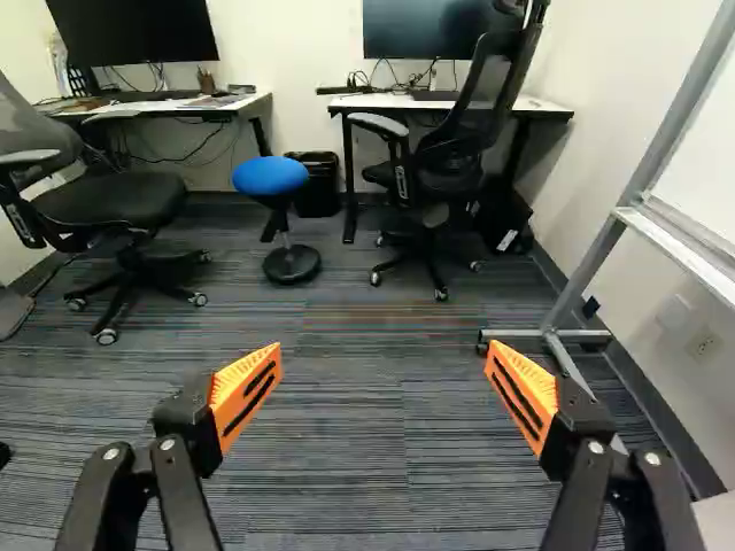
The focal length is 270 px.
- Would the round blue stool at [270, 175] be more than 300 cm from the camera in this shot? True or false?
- False
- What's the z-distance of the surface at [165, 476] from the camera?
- 9.1 cm
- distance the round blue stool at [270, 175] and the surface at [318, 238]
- 74.4 cm
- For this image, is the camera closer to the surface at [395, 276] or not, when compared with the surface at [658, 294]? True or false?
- False
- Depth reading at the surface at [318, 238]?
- 183.5 cm
